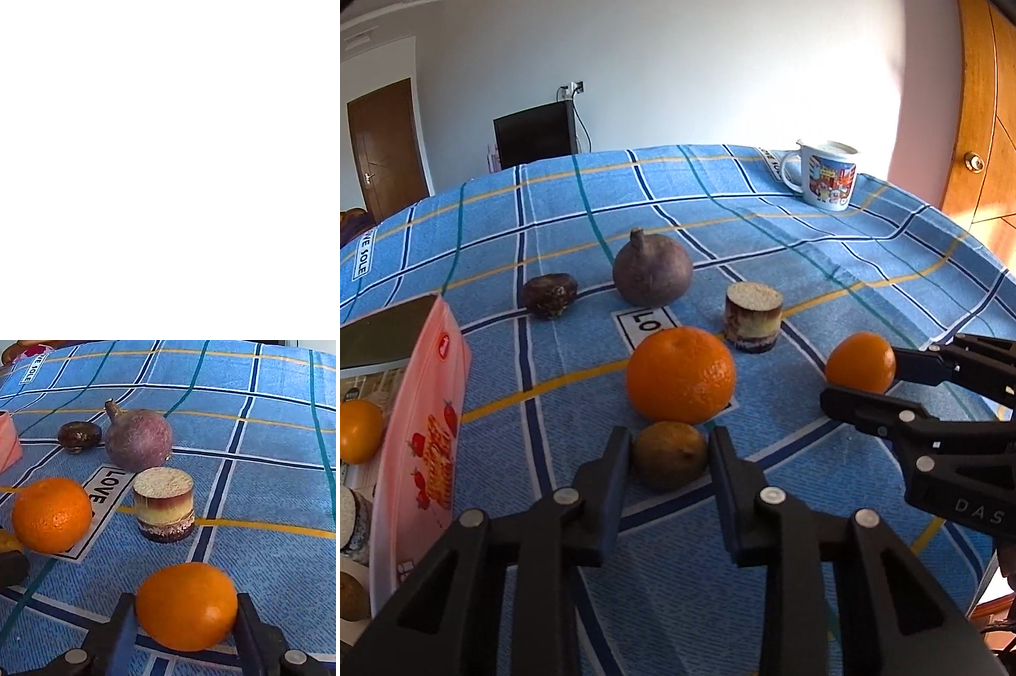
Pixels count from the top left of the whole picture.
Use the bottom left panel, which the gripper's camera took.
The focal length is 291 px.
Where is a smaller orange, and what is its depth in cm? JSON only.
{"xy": [186, 603], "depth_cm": 9.8}
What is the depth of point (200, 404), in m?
0.308
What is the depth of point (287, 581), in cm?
13.5
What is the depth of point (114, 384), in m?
0.368
